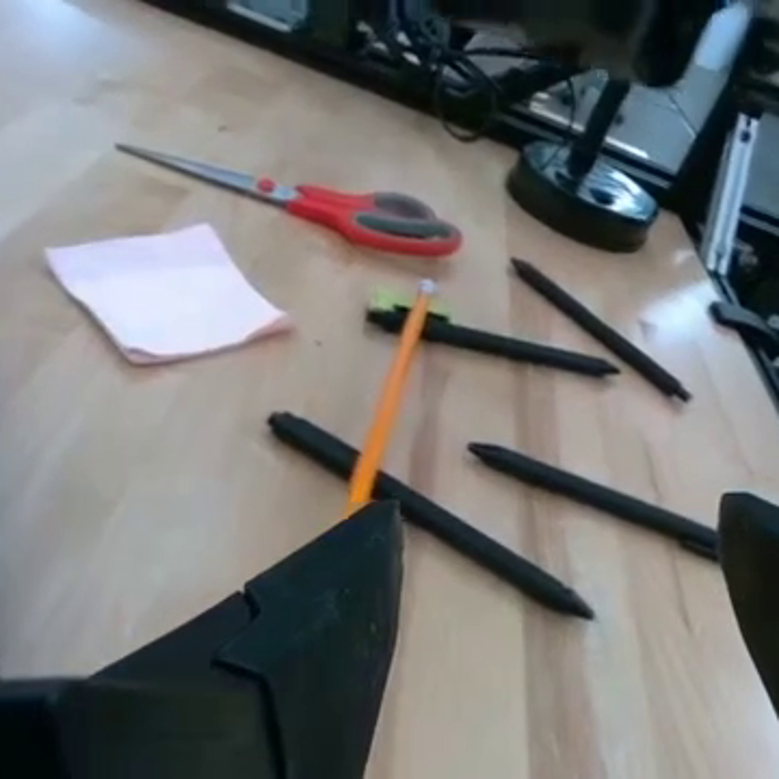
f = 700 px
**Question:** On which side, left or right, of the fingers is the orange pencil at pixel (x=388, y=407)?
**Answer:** left

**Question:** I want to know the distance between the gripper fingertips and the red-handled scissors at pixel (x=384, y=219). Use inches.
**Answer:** 13.1in

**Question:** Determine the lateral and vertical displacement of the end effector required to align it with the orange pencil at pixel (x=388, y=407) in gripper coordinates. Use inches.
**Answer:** left by 2.1in, down by 2.0in

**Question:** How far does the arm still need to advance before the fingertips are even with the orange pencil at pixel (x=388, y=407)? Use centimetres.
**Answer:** 17.9cm

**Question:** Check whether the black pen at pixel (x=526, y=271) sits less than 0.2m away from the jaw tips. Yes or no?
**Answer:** no

